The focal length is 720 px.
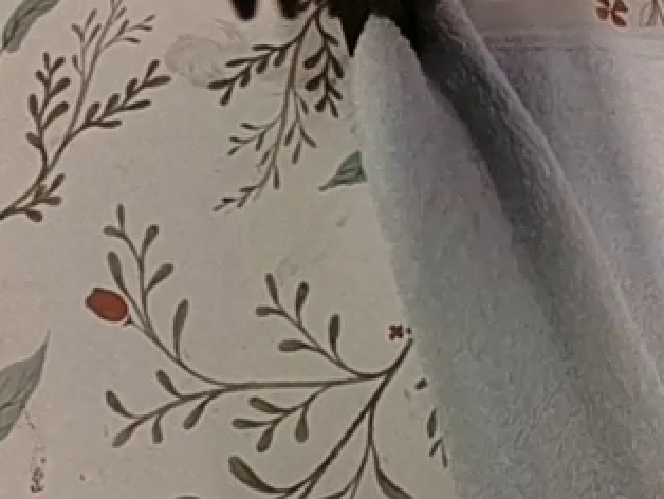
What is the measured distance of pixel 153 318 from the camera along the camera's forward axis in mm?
165

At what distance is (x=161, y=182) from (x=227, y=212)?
0.060ft

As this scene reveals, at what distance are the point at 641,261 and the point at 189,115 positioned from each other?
0.429ft

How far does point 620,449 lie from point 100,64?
0.168 meters

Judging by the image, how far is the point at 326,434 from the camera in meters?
0.162

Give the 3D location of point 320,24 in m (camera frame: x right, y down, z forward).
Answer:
(-0.004, -0.065, 0.201)

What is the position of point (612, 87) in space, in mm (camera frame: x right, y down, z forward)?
(87, -52, 211)

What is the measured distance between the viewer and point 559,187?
7.21 inches

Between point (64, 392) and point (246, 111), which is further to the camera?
point (246, 111)

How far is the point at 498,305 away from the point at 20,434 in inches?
4.61

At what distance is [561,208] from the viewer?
0.181m

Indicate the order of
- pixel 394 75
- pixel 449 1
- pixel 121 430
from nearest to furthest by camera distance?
pixel 121 430 → pixel 394 75 → pixel 449 1

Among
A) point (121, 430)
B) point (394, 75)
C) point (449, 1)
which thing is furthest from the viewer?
point (449, 1)

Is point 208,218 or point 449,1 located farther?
point 449,1

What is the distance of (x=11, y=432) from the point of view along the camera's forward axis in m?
0.151

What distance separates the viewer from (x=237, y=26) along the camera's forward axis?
197 mm

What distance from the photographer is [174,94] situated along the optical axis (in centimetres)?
18.6

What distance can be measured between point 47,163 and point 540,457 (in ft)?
0.465

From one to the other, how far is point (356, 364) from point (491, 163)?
0.063m

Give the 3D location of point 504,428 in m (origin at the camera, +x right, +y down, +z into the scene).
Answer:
(0.040, 0.042, 0.162)

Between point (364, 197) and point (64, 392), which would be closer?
point (64, 392)

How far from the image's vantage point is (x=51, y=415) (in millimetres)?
154

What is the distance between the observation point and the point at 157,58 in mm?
190
